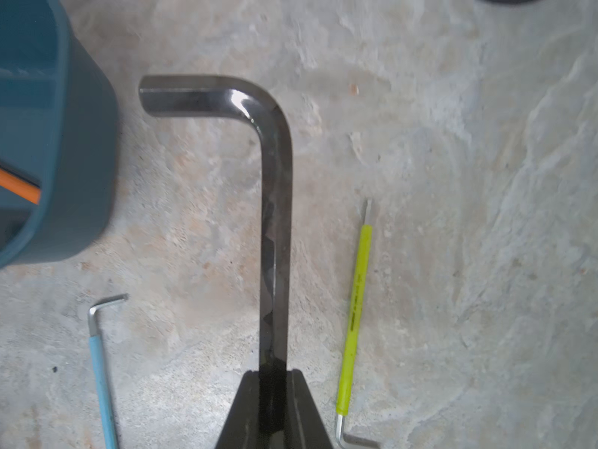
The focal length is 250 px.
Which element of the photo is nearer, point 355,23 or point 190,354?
point 190,354

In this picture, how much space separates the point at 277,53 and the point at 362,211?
5.37 inches

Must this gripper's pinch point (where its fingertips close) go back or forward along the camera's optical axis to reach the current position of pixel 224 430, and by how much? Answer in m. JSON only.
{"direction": "back", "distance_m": 0.031}

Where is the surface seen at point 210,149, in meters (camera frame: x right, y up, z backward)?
(-0.070, 0.054, -0.192)

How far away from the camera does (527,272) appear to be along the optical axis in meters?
0.196

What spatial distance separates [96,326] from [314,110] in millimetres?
226

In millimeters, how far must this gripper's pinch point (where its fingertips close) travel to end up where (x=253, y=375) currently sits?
12

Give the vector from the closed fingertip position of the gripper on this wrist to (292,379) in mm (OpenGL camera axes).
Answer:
(7, 6, 10)

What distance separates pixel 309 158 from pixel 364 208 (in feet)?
0.180

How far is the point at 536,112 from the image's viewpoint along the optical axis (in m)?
0.212

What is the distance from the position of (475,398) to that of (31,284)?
33.5 cm

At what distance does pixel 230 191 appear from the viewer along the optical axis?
0.189 m

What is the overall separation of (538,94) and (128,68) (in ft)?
1.048

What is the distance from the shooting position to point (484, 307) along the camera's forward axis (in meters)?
0.191

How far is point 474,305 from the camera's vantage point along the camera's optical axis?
0.191m

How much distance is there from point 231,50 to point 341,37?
0.089 meters

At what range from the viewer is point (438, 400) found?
18.1 centimetres

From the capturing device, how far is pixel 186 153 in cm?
19.0

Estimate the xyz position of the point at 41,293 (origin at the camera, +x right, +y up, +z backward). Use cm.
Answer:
(-19.8, -4.9, -17.0)

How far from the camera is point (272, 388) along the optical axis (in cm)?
9.5

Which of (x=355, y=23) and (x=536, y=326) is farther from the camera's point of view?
(x=355, y=23)

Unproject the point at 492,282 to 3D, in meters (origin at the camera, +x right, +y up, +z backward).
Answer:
(0.136, -0.039, -0.194)

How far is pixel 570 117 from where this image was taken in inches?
8.40

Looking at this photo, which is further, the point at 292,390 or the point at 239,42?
the point at 239,42

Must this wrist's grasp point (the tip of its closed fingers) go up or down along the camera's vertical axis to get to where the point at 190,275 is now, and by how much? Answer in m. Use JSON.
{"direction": "up", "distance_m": 0.019}
